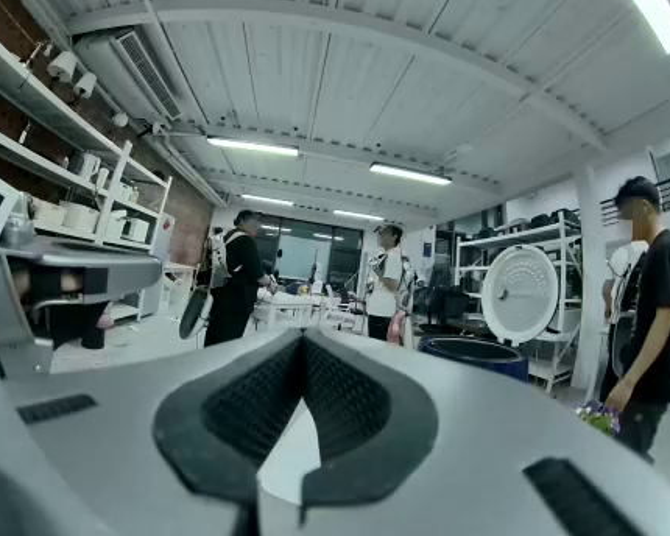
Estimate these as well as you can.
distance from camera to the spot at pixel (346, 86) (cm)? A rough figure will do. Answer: 186
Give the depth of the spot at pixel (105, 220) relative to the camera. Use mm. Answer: 1577
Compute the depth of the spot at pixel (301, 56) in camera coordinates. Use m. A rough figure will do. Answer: 1.51
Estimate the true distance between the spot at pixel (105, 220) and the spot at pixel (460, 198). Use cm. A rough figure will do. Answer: 552
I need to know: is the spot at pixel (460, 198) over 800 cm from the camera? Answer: Nope
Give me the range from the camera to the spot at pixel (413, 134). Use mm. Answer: 2554
